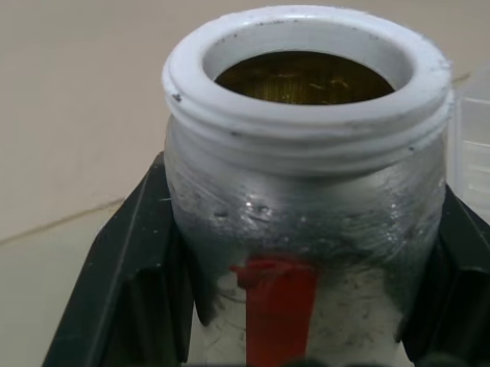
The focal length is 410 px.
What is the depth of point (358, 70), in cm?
6.9
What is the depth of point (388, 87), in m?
0.066
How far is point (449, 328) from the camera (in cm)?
6.4
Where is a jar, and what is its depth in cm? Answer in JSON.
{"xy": [305, 170], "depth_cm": 5.2}
